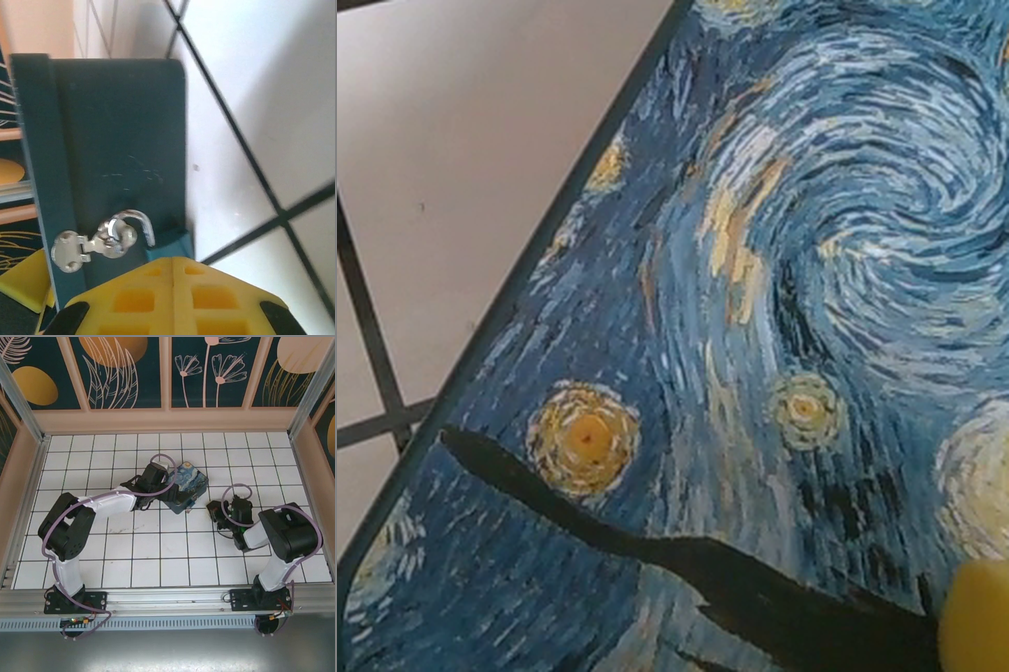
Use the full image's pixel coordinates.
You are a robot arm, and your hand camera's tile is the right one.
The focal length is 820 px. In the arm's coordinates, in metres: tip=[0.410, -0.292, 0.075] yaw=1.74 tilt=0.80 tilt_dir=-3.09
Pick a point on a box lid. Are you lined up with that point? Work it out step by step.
Box lid: at (883, 258)
Going straight down, the gripper lands at: (580, 602)
Offset right in the image ~ 0.037 m
Offset up in the image ~ 0.041 m
Image right, in the arm's axes = (cos(yaw), sin(yaw)) = (cos(1.74), sin(1.74)) = (-0.168, 0.986)
Image up, in the arm's axes = (-sin(yaw), cos(yaw)) = (-0.986, -0.168)
Move = offset right * image right + offset up * image up = 0.037 * (-0.168, 0.986) + 0.041 * (-0.986, -0.168) = (-0.047, 0.030) m
Target = tip + move = (0.410, -0.292) + (-0.047, 0.030) = (0.363, -0.262) m
Distance to move = sqrt((-0.047)**2 + 0.030**2) = 0.056 m
Lined up (within 0.02 m)? 0.056 >= 0.02, so no
